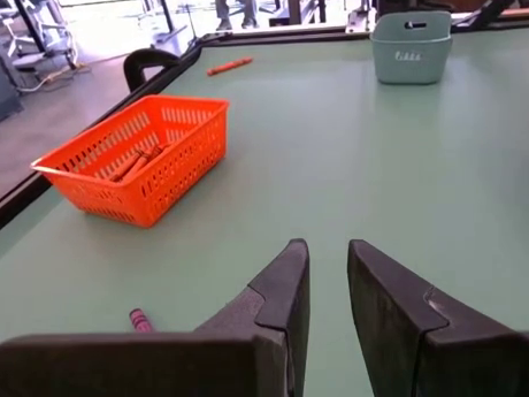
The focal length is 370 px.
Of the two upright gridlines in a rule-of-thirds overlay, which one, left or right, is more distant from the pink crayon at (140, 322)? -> right
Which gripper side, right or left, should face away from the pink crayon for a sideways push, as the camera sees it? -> right
